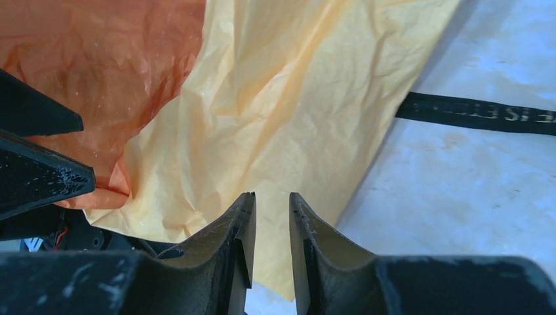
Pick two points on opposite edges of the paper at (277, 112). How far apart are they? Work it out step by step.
Actual size ≈ 16.6 cm
Opposite edges: (195, 65), (368, 166)
Size in the image = √((368 - 195)² + (166 - 65)²) = 200 px
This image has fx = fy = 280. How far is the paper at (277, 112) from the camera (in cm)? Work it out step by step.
Depth = focal length × actual size / size in the image = 280 × 16.6 / 200 = 23.2 cm
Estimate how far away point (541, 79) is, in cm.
18.0
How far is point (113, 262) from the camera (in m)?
0.033
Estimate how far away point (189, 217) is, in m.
0.272
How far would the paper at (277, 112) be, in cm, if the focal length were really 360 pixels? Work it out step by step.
Depth = focal length × actual size / size in the image = 360 × 16.6 / 200 = 29.9 cm
